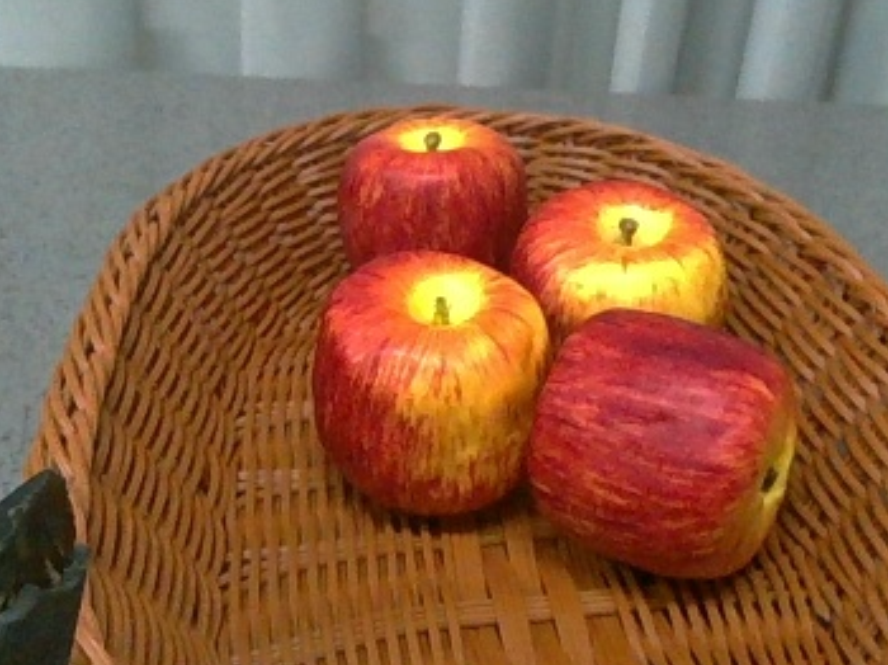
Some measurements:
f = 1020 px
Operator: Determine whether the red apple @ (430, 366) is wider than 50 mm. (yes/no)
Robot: yes
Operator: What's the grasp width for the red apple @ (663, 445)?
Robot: roughly 67 mm
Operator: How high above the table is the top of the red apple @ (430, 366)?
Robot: roughly 77 mm
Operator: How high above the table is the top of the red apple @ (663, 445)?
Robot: roughly 80 mm
